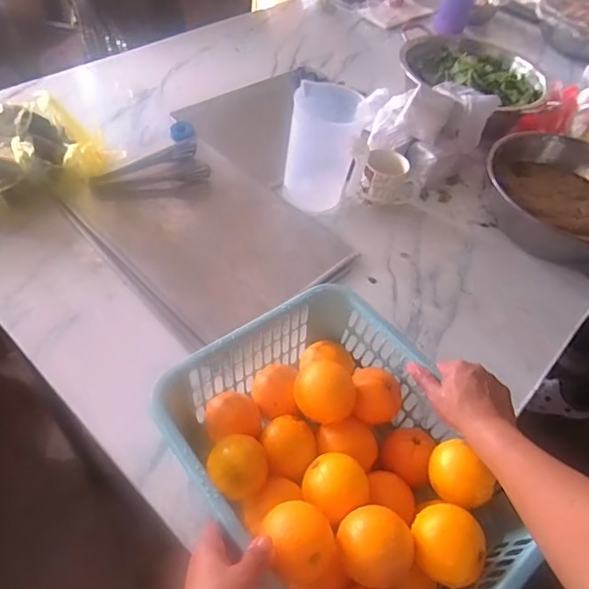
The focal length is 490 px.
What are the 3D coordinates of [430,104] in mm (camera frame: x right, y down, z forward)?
(260, -366, 971)

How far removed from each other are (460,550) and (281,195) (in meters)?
0.703

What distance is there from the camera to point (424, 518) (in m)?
0.520

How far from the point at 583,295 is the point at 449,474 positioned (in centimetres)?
53.1

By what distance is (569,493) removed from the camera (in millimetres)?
413

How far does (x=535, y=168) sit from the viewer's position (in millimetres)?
1040

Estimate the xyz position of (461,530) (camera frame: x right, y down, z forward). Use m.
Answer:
(0.162, 0.231, 0.495)

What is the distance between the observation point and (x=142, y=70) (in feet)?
4.144

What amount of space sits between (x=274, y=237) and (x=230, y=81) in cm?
57.1

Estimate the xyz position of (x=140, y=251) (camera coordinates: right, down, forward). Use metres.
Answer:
(-0.274, -0.077, 0.858)

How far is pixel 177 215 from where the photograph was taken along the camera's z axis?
3.085 feet

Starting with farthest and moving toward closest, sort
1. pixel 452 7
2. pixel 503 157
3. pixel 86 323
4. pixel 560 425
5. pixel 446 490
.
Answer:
pixel 560 425 > pixel 452 7 > pixel 503 157 > pixel 86 323 > pixel 446 490

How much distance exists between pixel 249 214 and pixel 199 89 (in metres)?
0.469

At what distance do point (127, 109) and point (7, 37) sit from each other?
1.434m

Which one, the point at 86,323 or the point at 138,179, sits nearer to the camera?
the point at 86,323

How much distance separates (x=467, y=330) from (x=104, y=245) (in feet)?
2.074

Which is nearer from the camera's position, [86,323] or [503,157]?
[86,323]

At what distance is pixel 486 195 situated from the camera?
3.531ft

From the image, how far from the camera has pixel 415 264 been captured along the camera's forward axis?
0.922m

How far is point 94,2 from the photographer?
150.6 centimetres

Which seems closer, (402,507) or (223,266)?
(402,507)

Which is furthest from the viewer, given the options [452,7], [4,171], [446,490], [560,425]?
[560,425]

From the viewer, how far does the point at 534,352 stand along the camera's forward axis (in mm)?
815
